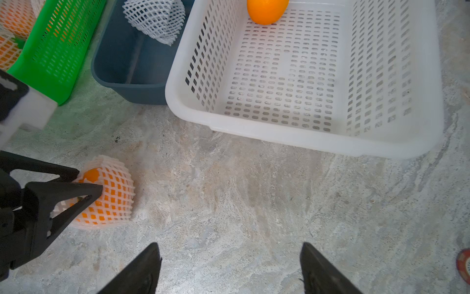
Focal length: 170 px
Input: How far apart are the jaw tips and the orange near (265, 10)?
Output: 35.4 centimeters.
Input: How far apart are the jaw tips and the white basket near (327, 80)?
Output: 29.8 centimeters.
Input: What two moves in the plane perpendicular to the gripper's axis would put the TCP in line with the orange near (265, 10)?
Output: 6.3 centimeters right, 17.0 centimeters up.
